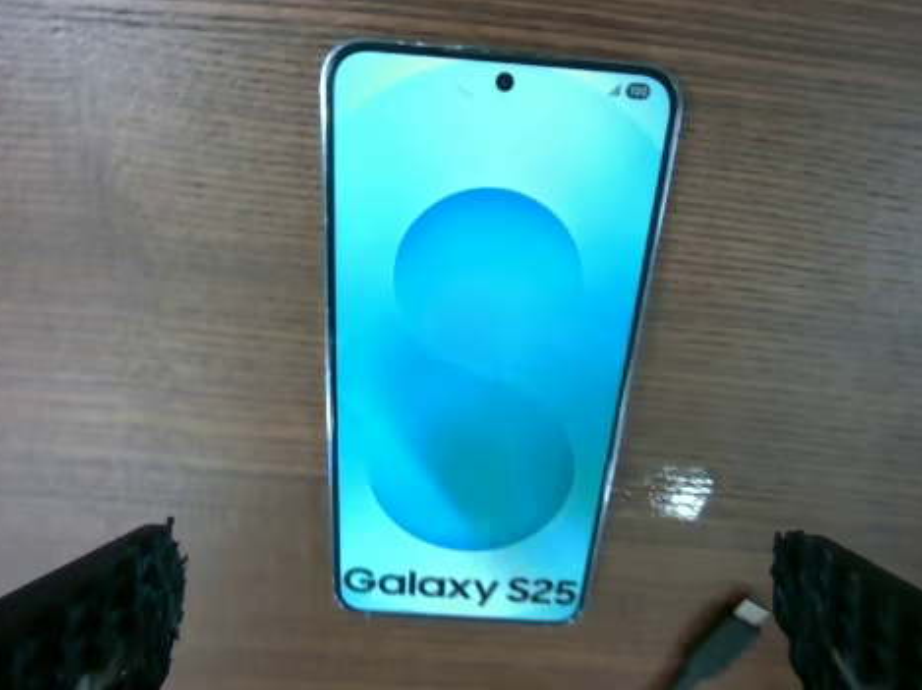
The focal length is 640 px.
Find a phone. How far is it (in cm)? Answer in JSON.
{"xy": [500, 150], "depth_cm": 13.1}
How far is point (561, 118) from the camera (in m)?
0.128
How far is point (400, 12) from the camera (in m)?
0.128
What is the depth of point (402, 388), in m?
0.151
